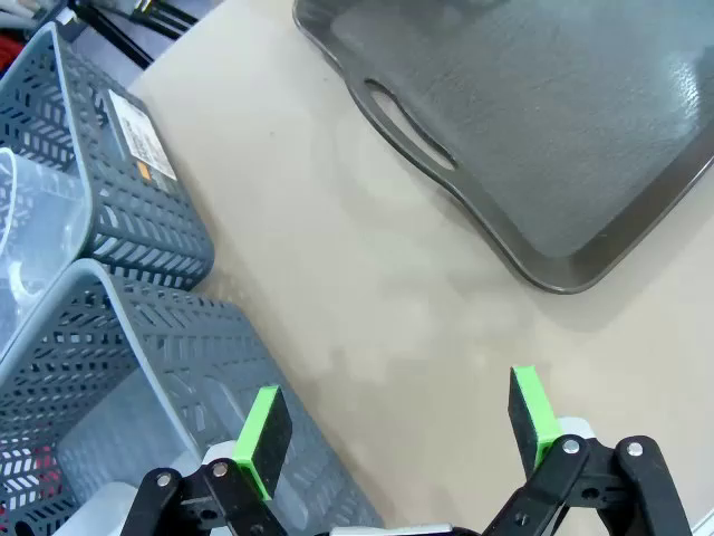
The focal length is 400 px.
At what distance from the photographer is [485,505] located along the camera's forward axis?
0.223 m

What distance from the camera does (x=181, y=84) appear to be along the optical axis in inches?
12.16

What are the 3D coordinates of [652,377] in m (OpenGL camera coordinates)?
(0.186, -0.066, -0.206)

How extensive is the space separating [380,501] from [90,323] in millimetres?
210

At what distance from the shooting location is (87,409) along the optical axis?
28.4cm

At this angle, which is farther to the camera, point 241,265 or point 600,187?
point 241,265

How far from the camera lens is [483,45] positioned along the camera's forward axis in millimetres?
246

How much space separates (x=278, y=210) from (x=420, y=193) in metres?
0.097

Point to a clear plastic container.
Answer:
[34,235]

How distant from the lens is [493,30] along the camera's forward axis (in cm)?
24.5

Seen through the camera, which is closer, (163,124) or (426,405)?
(426,405)

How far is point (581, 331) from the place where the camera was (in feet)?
0.725

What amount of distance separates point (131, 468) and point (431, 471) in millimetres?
242

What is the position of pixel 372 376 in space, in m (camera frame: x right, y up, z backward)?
(0.007, -0.064, -0.248)

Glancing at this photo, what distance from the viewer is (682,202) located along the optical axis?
0.209m

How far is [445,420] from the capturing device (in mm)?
235

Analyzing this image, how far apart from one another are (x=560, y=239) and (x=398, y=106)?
135 millimetres
